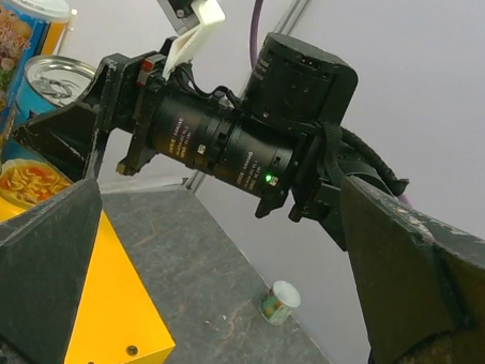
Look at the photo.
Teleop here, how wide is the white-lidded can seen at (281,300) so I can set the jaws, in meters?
0.063 m or so.

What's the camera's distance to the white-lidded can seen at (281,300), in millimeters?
Roughly 873 mm from the viewpoint.

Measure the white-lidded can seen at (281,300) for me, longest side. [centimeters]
My estimate is 9.2 cm.

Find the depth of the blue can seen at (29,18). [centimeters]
Maybe 36.9 cm.

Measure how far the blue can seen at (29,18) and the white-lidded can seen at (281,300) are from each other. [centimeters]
Roughly 73.7 cm.

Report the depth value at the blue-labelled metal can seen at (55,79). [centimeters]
Around 33.5 cm.

